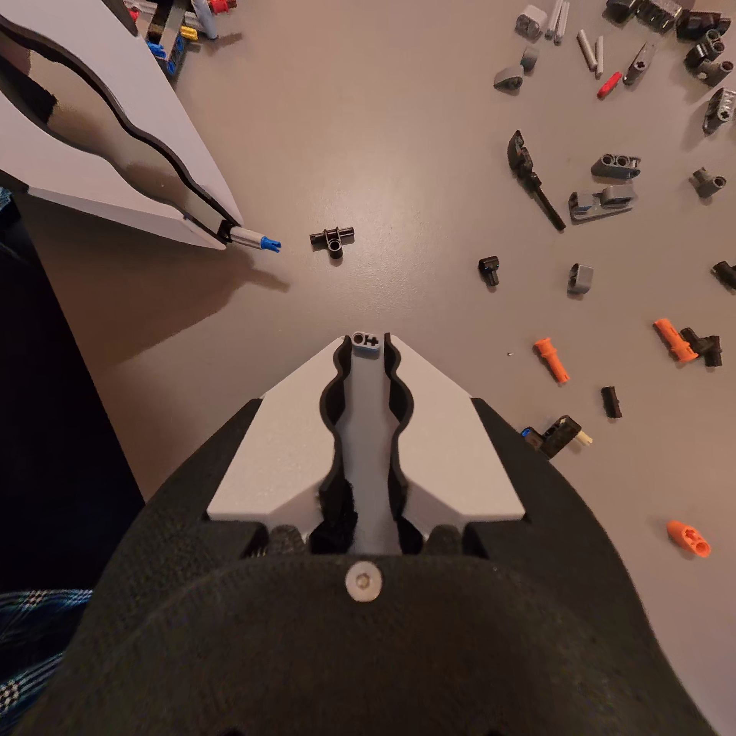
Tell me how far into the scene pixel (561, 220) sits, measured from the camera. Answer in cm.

~16.8 cm

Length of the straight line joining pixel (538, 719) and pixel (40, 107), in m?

~0.223 m

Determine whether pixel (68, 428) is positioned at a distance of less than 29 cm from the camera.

Yes

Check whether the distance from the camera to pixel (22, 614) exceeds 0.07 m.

Yes

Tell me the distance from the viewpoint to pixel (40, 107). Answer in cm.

~12.0 cm

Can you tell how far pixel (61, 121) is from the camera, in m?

~0.177 m

